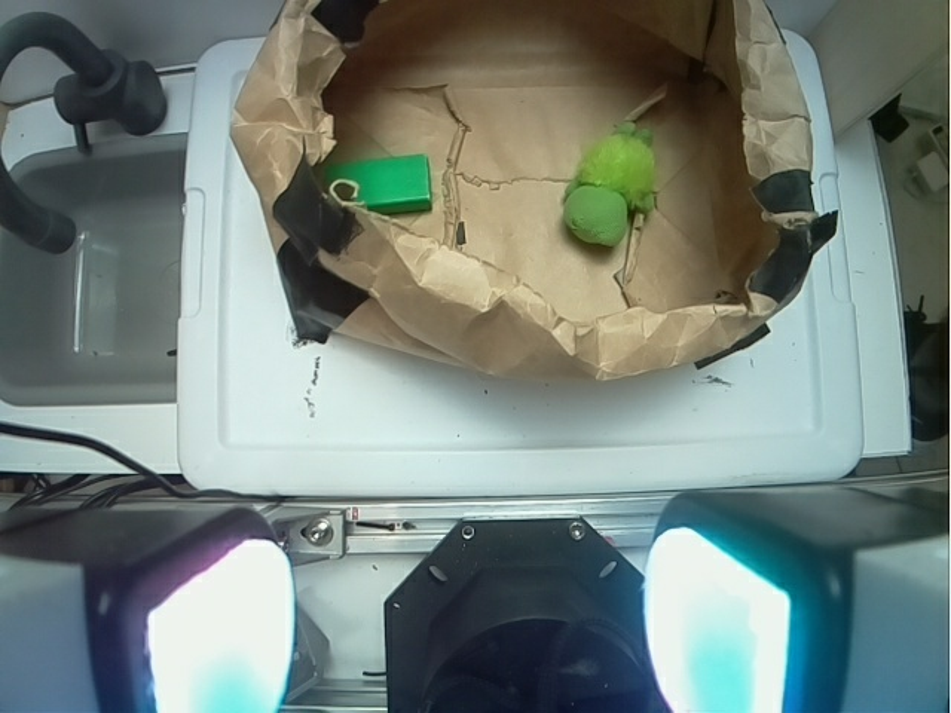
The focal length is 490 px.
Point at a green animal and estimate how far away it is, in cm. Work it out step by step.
Pixel: (607, 190)
Opposite edges: (570, 230), (651, 149)
Apparent span = √((651 - 570)² + (230 - 149)²) = 115 px
Real span ≈ 6.3 cm
Distance = focal length · real span / apparent span = 490 · 6.3 / 115 = 26.8 cm
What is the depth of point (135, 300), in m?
0.320
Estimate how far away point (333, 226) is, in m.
0.184
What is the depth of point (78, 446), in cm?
30.2
